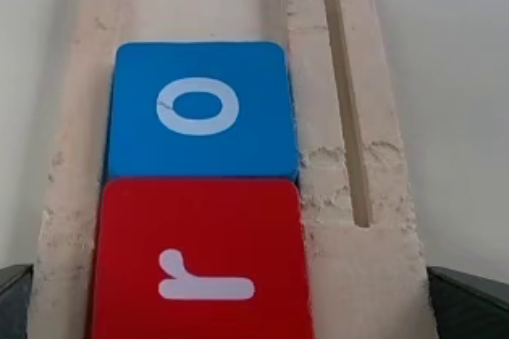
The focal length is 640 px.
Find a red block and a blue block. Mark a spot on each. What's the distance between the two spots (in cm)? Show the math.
Red block: at (201, 275), depth ≈ 9.1 cm
Blue block: at (202, 110), depth ≈ 10.7 cm
Offset across the image ≈ 2.7 cm
Depth offset = 10.7 − 9.1 = 1.6 cm
Distance = √(offset across the image² + depth offset²) = √(2.7² + 1.6²) = 3.1 cm
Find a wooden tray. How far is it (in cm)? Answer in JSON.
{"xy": [372, 320], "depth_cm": 9.3}
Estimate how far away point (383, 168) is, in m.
0.111
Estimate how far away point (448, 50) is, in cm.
13.4
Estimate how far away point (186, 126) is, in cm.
10.5
